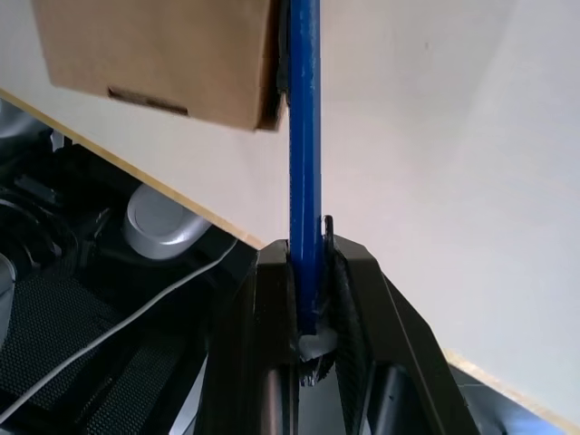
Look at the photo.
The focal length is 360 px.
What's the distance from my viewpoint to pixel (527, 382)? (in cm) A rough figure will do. Roughly 25 centimetres
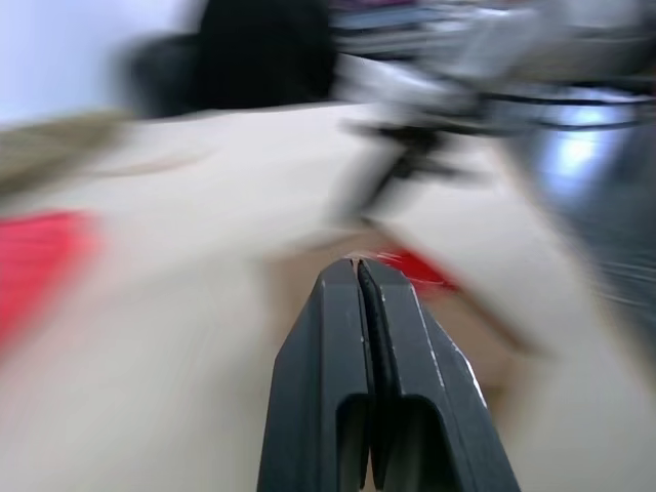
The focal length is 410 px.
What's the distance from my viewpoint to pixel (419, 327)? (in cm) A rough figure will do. Roughly 7 centimetres
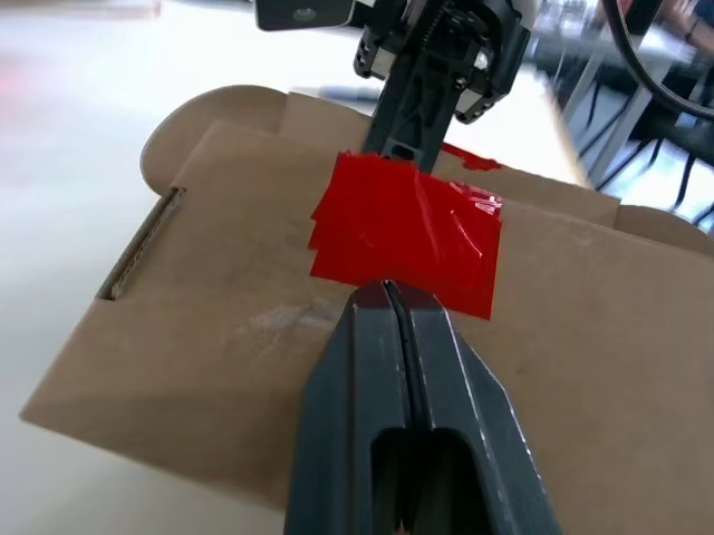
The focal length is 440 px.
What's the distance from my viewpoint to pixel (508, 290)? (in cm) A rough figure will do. Roughly 11 centimetres
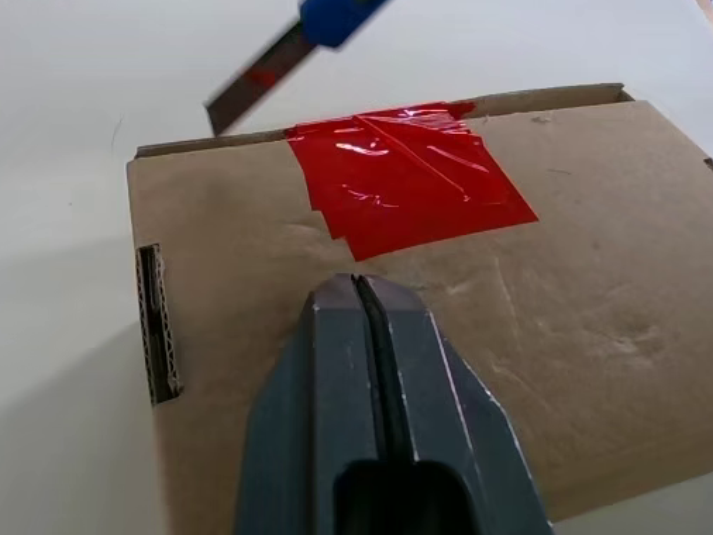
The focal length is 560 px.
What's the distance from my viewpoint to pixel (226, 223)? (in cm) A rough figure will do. Roughly 12 centimetres
